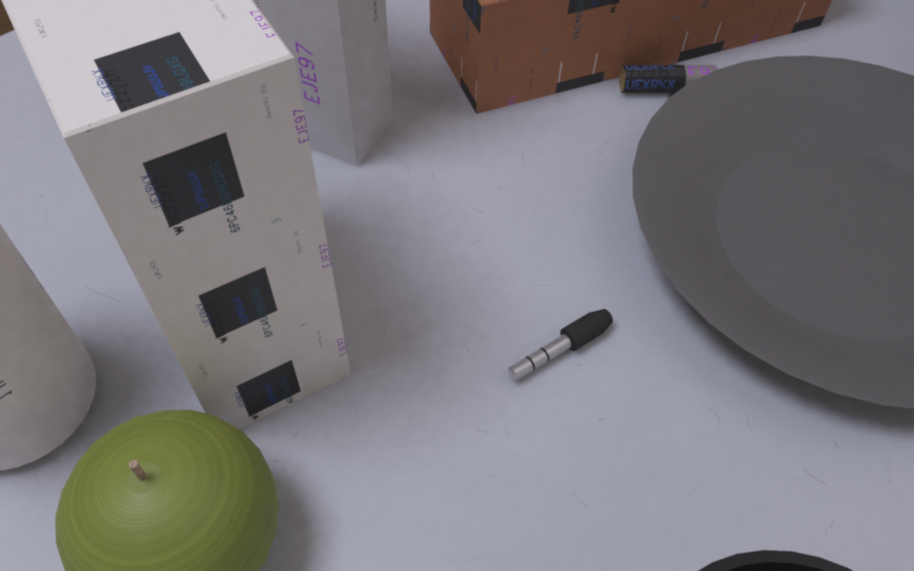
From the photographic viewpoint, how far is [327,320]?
30.1 centimetres

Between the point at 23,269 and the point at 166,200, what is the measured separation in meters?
0.088

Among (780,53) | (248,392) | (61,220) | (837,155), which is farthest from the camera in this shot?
(780,53)

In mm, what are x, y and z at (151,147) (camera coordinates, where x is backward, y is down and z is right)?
(-203, -34, -76)

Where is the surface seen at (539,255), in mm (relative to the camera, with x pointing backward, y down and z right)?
(-378, -14, 38)

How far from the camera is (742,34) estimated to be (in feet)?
1.505

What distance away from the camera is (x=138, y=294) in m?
0.361

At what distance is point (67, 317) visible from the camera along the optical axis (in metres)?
0.354

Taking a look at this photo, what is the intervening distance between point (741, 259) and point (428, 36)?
0.712 feet

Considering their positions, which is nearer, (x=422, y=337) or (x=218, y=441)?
(x=218, y=441)

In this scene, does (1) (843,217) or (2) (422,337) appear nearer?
(2) (422,337)

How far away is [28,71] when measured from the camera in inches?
17.48

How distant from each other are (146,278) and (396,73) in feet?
0.815

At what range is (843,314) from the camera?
0.357 meters

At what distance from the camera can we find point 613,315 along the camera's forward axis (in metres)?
0.359

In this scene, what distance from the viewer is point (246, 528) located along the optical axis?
254mm
